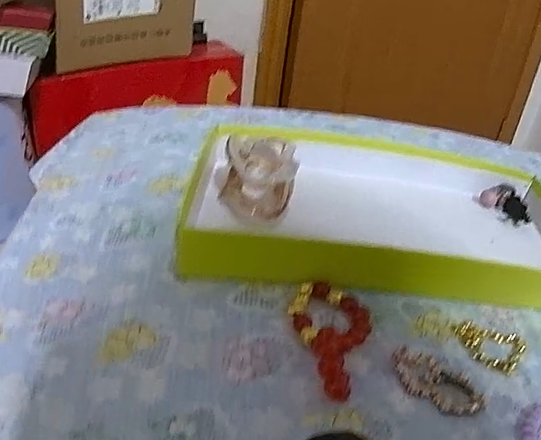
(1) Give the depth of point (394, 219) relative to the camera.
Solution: About 321 mm.
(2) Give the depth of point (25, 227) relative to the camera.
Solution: About 289 mm.
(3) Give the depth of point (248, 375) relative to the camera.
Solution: About 197 mm.
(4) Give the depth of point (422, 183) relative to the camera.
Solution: About 376 mm.
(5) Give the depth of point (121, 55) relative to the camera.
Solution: About 761 mm.
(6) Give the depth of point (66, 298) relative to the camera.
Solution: About 233 mm.
